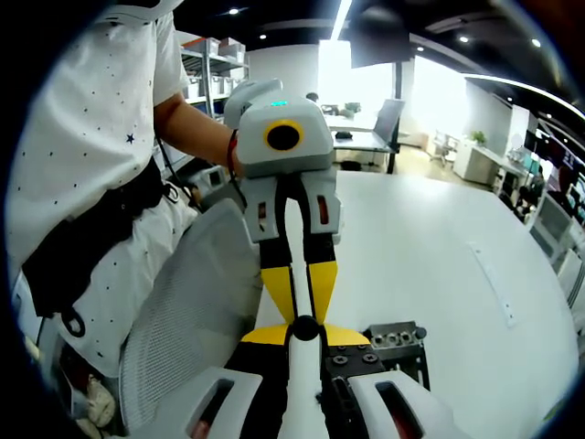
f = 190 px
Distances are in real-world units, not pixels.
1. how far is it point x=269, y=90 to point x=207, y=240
Around 0.271 m.
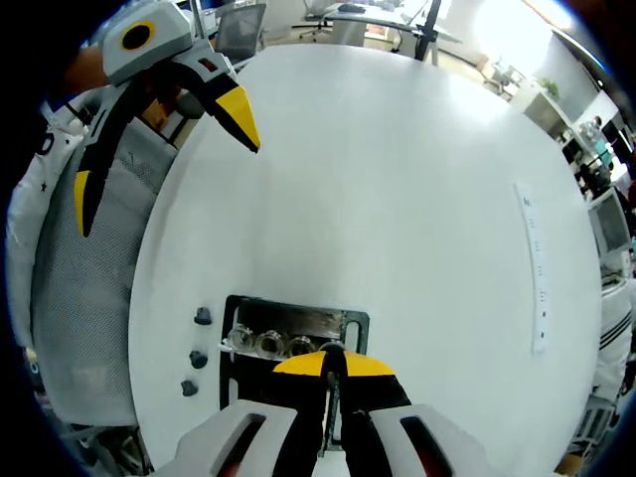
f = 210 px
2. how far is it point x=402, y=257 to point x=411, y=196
Around 0.079 m.
